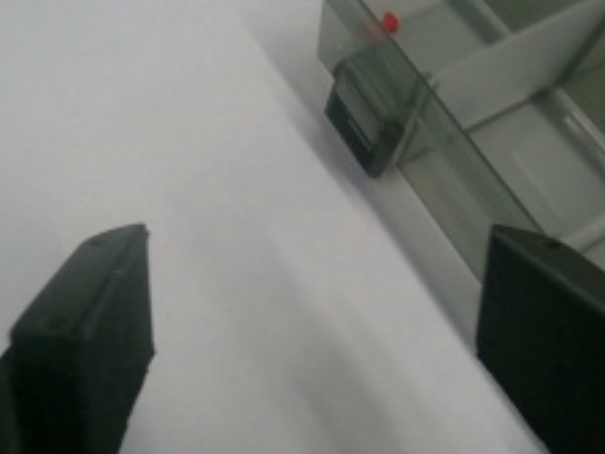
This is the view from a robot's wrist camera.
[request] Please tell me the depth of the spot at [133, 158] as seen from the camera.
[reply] Its depth is about 0.177 metres.
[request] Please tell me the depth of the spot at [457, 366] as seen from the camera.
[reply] Its depth is about 0.159 metres.
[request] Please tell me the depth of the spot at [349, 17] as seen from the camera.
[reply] Its depth is about 0.157 metres.
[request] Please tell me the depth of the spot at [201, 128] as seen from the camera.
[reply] Its depth is about 0.183 metres.
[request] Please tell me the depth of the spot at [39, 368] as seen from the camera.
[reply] Its depth is about 0.065 metres.
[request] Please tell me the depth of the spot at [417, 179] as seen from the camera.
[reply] Its depth is about 0.169 metres.
